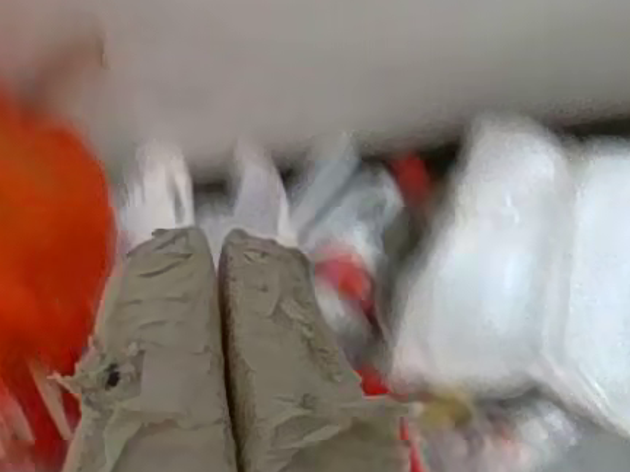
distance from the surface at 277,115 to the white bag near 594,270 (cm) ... 26
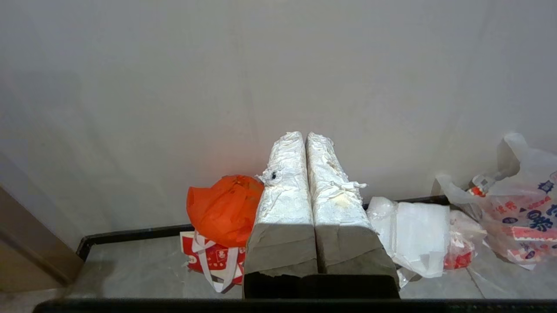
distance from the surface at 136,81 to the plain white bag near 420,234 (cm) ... 79
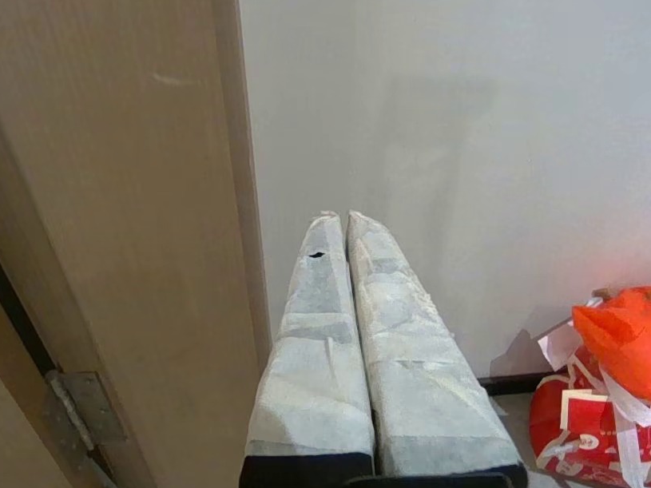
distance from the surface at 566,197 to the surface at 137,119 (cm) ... 57
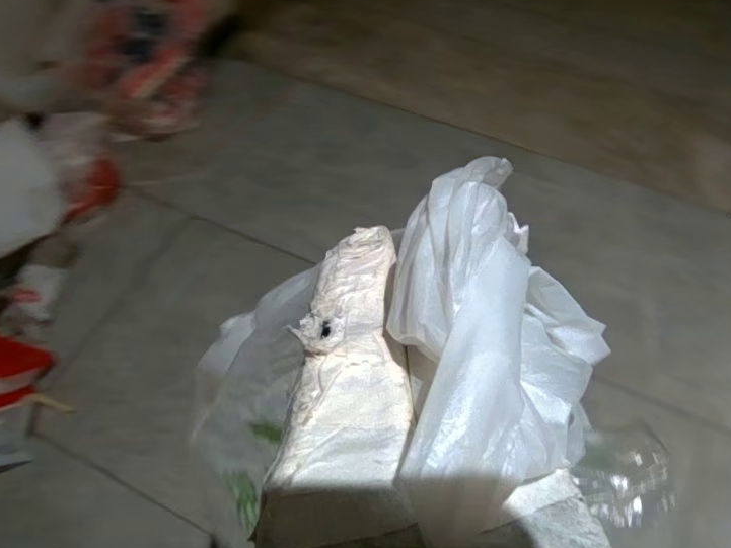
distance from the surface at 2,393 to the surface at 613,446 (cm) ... 78
